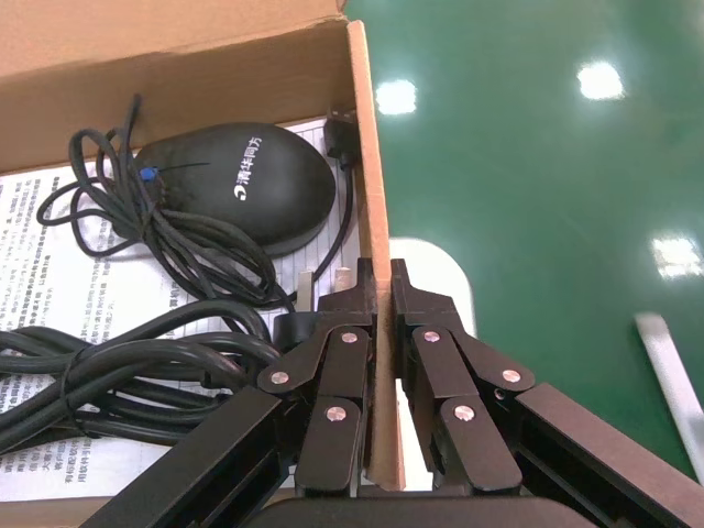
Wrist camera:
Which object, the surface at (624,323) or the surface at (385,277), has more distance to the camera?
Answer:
The surface at (624,323).
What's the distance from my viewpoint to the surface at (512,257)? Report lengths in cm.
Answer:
104.5 cm.
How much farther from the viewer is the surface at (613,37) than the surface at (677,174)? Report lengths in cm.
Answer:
19.0 cm.
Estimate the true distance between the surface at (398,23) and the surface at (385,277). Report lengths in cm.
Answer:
140.9 cm.
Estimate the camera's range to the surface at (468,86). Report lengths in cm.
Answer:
125.7 cm.
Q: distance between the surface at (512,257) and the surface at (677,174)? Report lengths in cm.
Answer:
46.3 cm.
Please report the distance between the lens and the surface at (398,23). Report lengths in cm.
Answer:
136.8 cm.
